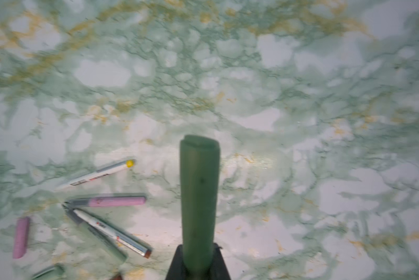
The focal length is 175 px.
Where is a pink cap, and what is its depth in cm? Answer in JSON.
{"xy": [20, 236], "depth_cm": 26.7}
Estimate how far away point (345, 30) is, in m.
0.228
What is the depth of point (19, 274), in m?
0.279
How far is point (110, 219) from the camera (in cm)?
26.4
